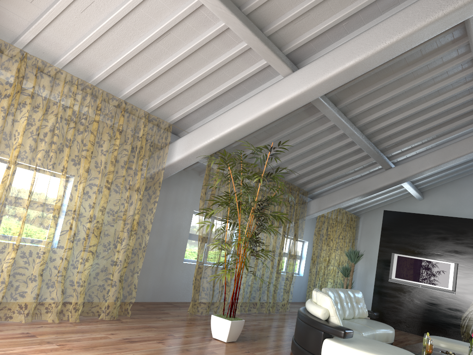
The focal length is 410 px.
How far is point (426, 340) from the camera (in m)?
5.29
